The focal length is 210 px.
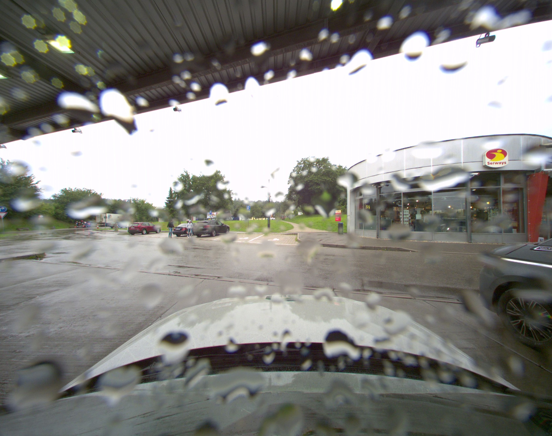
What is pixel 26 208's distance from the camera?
40554mm

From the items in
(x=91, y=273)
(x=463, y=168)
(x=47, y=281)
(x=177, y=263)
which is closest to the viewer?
(x=47, y=281)

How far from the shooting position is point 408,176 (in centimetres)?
1208

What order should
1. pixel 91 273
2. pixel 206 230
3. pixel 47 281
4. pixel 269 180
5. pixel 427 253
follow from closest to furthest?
1. pixel 47 281
2. pixel 91 273
3. pixel 427 253
4. pixel 206 230
5. pixel 269 180

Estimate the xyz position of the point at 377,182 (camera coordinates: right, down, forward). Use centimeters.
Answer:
(651, -223, 1371)

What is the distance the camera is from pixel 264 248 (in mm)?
11238

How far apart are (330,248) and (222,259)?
212 inches

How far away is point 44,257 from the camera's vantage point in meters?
8.86

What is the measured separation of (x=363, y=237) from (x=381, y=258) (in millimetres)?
7089

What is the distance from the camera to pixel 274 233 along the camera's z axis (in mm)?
20346

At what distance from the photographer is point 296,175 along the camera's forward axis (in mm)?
42099

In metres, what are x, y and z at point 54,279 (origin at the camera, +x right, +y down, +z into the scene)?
(-5.89, 1.62, 5.41)

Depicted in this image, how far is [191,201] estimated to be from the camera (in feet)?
185

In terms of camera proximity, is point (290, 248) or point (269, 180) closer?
point (290, 248)

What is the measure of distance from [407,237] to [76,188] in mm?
87166

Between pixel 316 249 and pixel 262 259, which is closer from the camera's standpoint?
pixel 262 259

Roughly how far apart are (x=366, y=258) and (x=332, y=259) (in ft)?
4.27

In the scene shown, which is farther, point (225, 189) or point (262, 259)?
point (225, 189)

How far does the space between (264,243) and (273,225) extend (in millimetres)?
13050

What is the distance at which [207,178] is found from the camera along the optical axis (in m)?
55.7

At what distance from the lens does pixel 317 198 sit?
49496 millimetres

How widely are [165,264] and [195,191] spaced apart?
50.7 metres

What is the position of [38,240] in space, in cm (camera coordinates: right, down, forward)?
(-4843, 469, 4144)
